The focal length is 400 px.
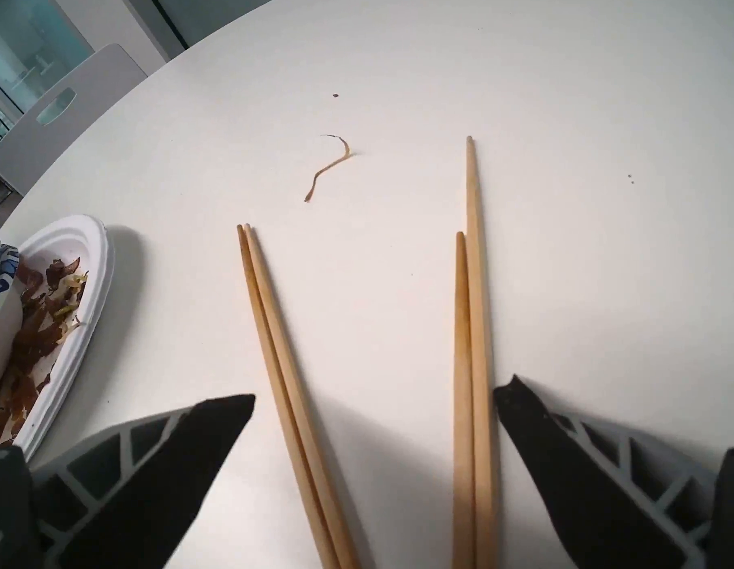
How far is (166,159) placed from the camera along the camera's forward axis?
0.354 m

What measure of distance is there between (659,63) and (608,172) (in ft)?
0.329

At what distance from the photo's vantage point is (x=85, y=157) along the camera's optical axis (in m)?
0.492

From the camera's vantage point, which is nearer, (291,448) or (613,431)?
(613,431)

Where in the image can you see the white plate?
(85, 262)

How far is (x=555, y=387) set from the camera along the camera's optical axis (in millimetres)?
122

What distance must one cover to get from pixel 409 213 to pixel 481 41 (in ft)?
0.554

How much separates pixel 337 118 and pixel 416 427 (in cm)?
22.1

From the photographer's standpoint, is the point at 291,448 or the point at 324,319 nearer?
the point at 291,448

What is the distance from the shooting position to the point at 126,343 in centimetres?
21.6

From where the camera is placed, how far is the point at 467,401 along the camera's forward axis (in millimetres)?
127

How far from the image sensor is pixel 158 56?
3.569 ft

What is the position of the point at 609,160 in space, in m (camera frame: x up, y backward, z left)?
(0.056, -0.165, -0.108)

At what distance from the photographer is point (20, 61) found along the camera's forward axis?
2.424m

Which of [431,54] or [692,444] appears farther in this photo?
[431,54]

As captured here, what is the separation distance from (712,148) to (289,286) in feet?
0.670

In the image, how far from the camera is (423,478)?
4.73 inches

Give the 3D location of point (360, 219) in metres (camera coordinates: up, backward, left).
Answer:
(0.034, -0.202, 0.003)
